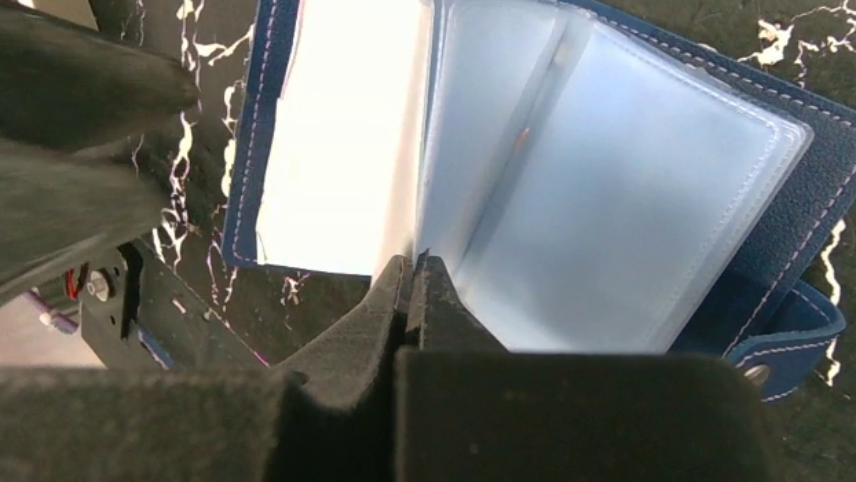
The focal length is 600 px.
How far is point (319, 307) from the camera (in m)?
0.26
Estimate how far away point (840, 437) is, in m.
0.15
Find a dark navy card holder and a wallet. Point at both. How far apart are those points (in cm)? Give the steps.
Dark navy card holder: pixel (763, 288), depth ≈ 13.8 cm
Wallet: pixel (486, 126), depth ≈ 13.3 cm
Offset in the image plane ≈ 7.5 cm
Depth offset = 13.8 − 13.3 = 0.5 cm
Distance = √(offset in the image plane² + depth offset²) = √(7.5² + 0.5²) = 7.5 cm
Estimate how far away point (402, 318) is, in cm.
10.1
